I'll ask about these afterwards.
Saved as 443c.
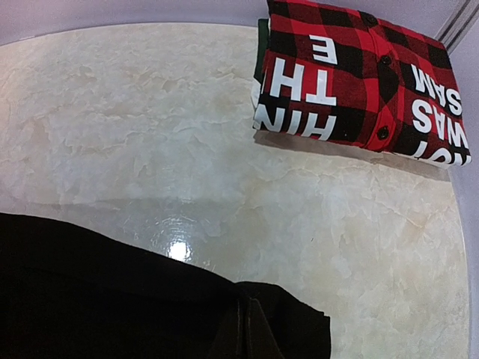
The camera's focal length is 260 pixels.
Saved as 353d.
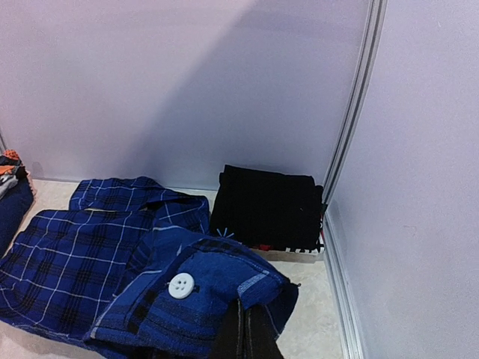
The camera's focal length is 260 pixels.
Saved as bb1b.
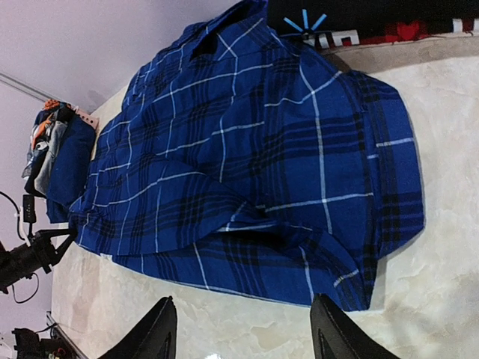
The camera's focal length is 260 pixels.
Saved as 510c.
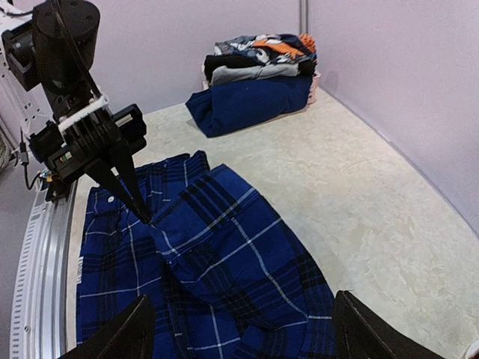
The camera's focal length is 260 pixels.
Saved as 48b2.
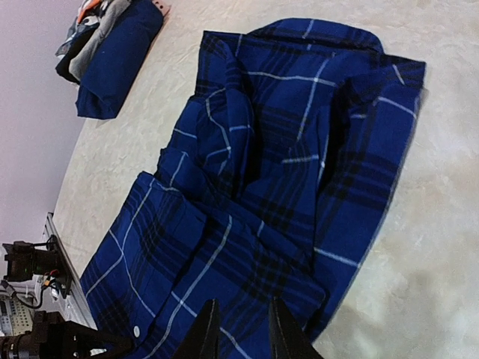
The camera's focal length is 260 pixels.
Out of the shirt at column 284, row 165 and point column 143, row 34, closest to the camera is the shirt at column 284, row 165.
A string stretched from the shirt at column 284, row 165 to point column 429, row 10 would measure 243 mm.
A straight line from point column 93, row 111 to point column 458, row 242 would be 620 mm long.
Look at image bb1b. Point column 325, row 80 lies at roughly 241 mm from the camera.
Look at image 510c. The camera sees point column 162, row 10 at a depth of 552 mm.
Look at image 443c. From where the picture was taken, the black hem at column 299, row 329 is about 187 mm away.
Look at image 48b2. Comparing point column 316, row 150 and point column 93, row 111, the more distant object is point column 93, row 111.
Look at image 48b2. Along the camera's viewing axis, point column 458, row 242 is 138 mm out.
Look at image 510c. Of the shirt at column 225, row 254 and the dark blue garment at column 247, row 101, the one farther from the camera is the dark blue garment.
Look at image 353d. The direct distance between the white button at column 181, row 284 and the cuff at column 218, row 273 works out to 17 mm.
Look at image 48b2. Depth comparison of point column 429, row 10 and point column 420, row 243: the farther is point column 429, row 10.
